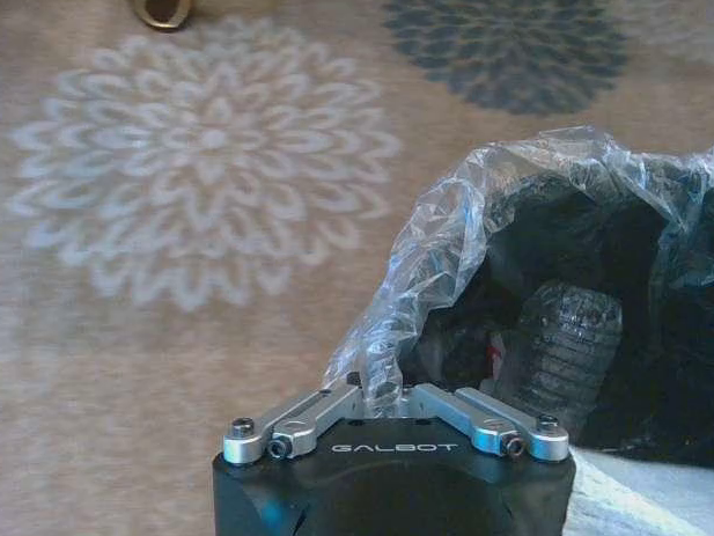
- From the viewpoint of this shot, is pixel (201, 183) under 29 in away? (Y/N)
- Y
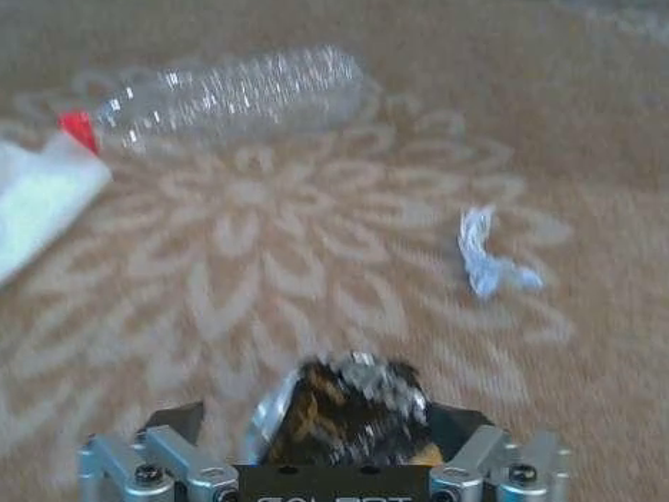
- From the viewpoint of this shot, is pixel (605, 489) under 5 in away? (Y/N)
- N
